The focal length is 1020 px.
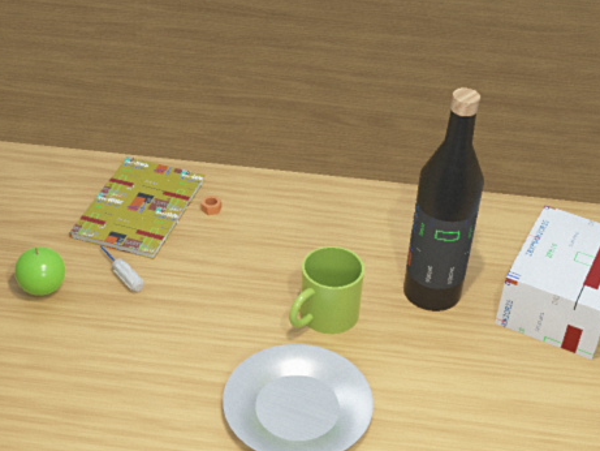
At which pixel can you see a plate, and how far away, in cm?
(297,403), 117.8 cm

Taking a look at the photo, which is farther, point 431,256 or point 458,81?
point 458,81

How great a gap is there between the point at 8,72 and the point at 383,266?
1.75 meters

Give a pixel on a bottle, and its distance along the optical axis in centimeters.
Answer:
(445, 213), 119.9 centimeters

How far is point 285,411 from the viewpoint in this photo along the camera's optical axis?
1.17 meters

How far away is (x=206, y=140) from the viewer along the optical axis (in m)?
2.60

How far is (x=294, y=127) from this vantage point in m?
2.65

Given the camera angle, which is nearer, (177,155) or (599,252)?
(599,252)

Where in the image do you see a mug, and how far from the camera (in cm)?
[329,301], 123.1 cm

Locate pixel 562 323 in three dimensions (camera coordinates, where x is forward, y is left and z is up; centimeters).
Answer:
(124.0, -31.8, -11.9)

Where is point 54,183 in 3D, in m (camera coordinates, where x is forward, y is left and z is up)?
(1.471, 0.353, 0.061)

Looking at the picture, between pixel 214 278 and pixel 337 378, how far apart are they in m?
0.23

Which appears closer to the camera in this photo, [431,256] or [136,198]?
[431,256]

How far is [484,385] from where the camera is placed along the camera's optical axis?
1.22 metres

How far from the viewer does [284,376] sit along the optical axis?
3.964ft

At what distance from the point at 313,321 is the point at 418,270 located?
146 millimetres

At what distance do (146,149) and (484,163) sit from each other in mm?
845

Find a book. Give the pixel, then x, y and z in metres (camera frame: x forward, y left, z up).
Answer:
(138,207), at (1.420, 0.224, 0.024)

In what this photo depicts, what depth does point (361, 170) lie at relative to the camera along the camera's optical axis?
252.6 cm

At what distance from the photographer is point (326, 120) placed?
8.792ft

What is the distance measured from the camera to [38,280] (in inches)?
49.71
